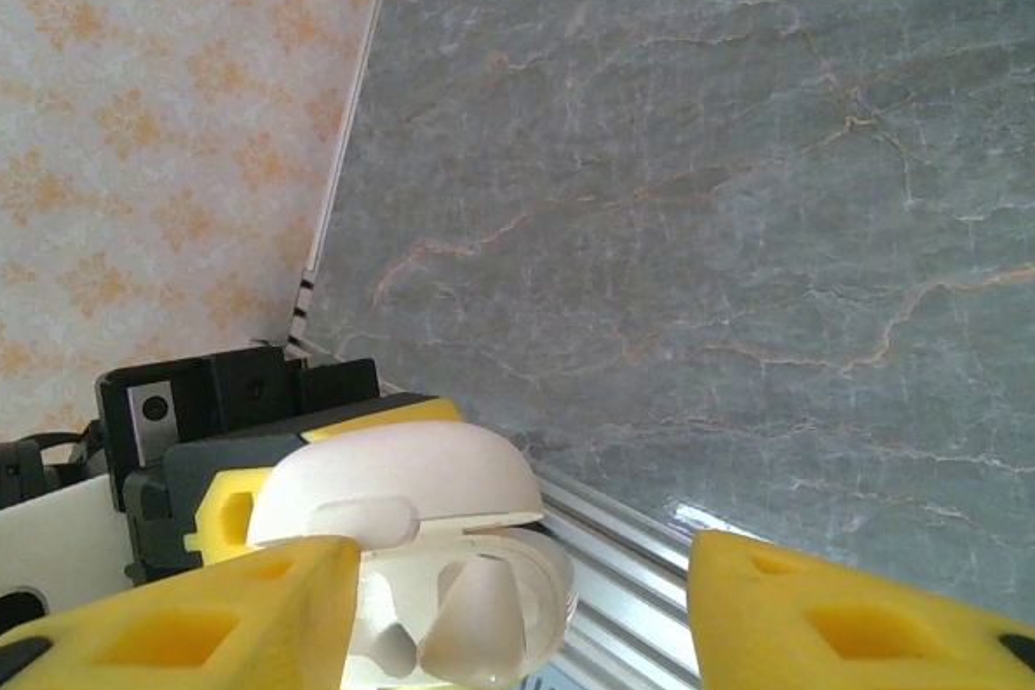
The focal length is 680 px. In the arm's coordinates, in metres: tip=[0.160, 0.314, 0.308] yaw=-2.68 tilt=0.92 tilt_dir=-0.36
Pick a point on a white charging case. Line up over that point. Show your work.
White charging case: at (464, 595)
Spot straight below the gripper: (561, 552)
Gap right in the image ≈ -0.009 m
Gap up in the image ≈ -0.005 m
Image right, in the arm's axes = (cos(yaw), sin(yaw)) = (cos(-2.68), sin(-2.68)) = (-0.895, -0.445)
Image up, in the arm's axes = (-sin(yaw), cos(yaw)) = (0.445, -0.895)
Move = gap right · image right + gap up · image up = -0.009 · (-0.895, -0.445) + (-0.005) · (0.445, -0.895) = (0.006, 0.008) m
Goal = tip + move = (0.160, 0.314) + (0.006, 0.008) = (0.166, 0.322) m
Distance to move = √(0.006² + 0.008²) = 0.010 m
Already lined up (within 0.02 m)? 0.010 < 0.02, so yes
